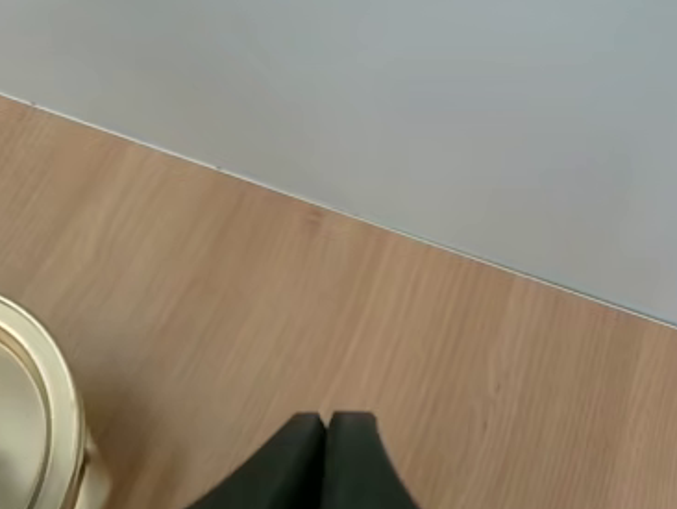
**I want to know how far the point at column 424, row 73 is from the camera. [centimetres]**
32.2 cm

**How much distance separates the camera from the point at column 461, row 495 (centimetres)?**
37.3 cm

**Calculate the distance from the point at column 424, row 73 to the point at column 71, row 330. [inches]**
10.0 in

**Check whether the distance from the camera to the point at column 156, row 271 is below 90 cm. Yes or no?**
Yes

